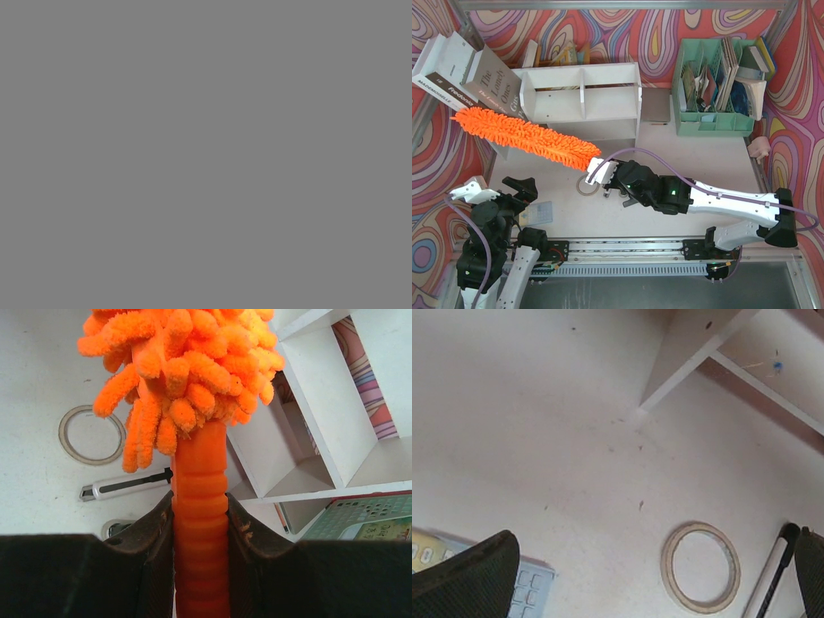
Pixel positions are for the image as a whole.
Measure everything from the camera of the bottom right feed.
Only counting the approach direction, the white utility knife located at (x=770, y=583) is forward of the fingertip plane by 14.8 cm.
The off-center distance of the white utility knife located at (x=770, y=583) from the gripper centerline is 12.2 cm right.
